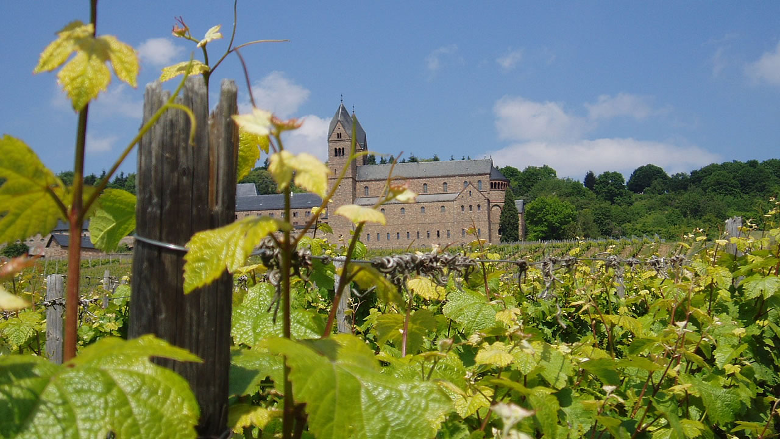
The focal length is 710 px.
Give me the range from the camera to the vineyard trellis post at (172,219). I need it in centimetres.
90.1

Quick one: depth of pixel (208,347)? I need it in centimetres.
90.3

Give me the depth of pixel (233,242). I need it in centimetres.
88.3

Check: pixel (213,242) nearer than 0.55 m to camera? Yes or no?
No

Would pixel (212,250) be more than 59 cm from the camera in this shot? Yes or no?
Yes

